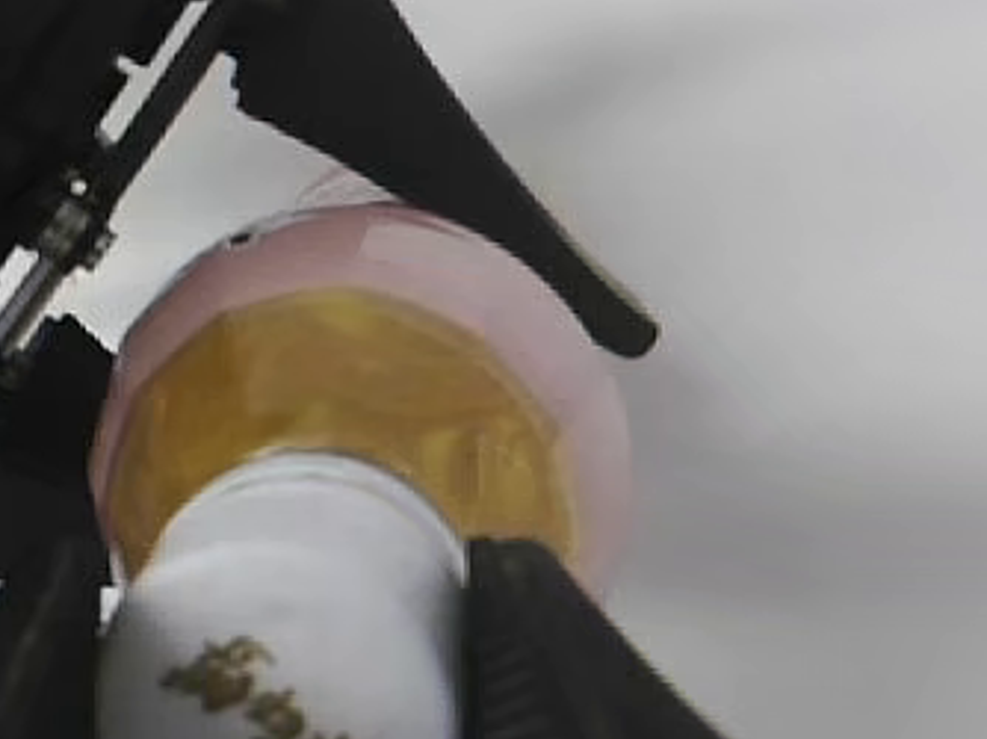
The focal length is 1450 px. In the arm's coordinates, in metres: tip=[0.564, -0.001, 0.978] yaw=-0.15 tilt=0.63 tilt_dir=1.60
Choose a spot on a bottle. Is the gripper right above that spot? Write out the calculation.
Bottle: pixel (291, 548)
Where the gripper would land: (288, 650)
Error right in the picture: about 0.003 m
Error up in the picture: about 0.008 m
Picture right, in the arm's axes = (cos(yaw), sin(yaw)) = (cos(-0.15), sin(-0.15)) = (0.989, -0.149)
Picture up, in the arm's axes = (-sin(yaw), cos(yaw)) = (0.149, 0.989)
Move = error right * picture right + error up * picture up = 0.003 * (0.989, -0.149) + 0.008 * (0.149, 0.989) = (0.004, 0.007) m
Target = tip + move = (0.564, -0.001) + (0.004, 0.007) = (0.568, 0.006) m
Distance to move = sqrt(0.004^2 + 0.007^2) = 0.008 m
Lined up (within 0.02 m)? 0.008 < 0.02, so yes
